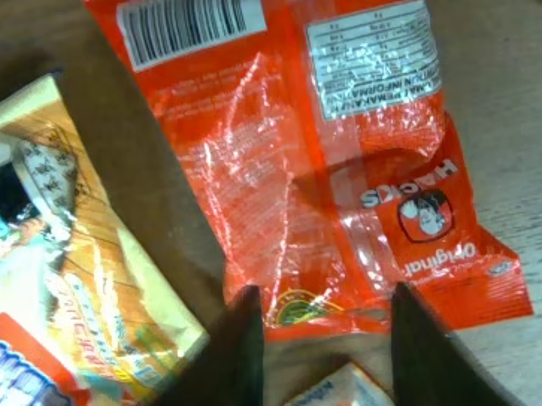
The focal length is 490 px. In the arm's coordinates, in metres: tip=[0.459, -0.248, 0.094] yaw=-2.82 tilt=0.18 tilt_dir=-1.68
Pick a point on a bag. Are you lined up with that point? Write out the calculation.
Bag: pixel (20, 309)
Going straight down, the gripper lands at: (314, 192)
Gap right in the picture ≈ -0.102 m
Gap up in the picture ≈ -0.047 m
Picture right, in the arm's axes = (cos(yaw), sin(yaw)) = (cos(-2.82), sin(-2.82)) = (-0.949, -0.316)
Picture up, in the arm's axes = (-sin(yaw), cos(yaw)) = (0.316, -0.949)
Move = gap right * picture right + gap up * picture up = -0.102 * (-0.949, -0.316) + (-0.047) * (0.316, -0.949) = (0.082, 0.077) m
Goal = tip + move = (0.459, -0.248) + (0.082, 0.077) = (0.541, -0.171) m
Distance to move = sqrt(0.082^2 + 0.077^2) = 0.112 m
Lined up (within 0.02 m)? 0.112 >= 0.02, so no
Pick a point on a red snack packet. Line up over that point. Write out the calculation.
Red snack packet: pixel (272, 39)
Going straight down, the gripper lands at: (314, 192)
Gap right in the picture ≈ -0.011 m
Gap up in the picture ≈ 0.048 m
Picture right, in the arm's axes = (cos(yaw), sin(yaw)) = (cos(-2.82), sin(-2.82)) = (-0.949, -0.316)
Picture up, in the arm's axes = (-sin(yaw), cos(yaw)) = (0.316, -0.949)
Move = gap right * picture right + gap up * picture up = -0.011 * (-0.949, -0.316) + 0.048 * (0.316, -0.949) = (0.026, -0.042) m
Goal = tip + move = (0.459, -0.248) + (0.026, -0.042) = (0.485, -0.290) m
Distance to move = sqrt(0.026^2 + (-0.042)^2) = 0.049 m
Lined up before the move (within 0.02 m)? 0.049 >= 0.02, so no
